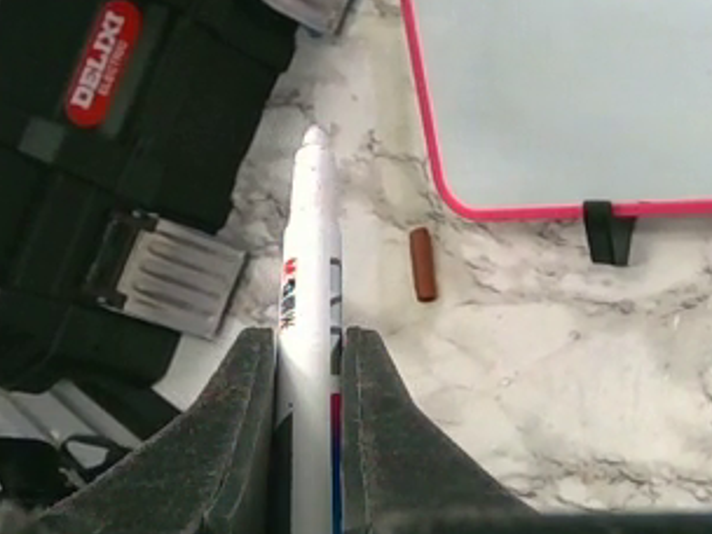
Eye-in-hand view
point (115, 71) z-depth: 55.2 cm.
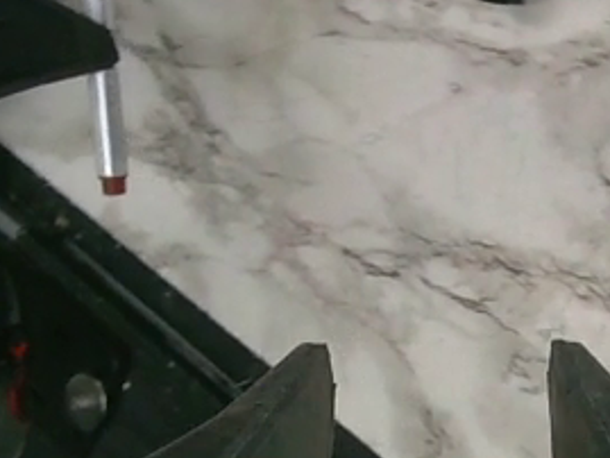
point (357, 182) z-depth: 37.9 cm.
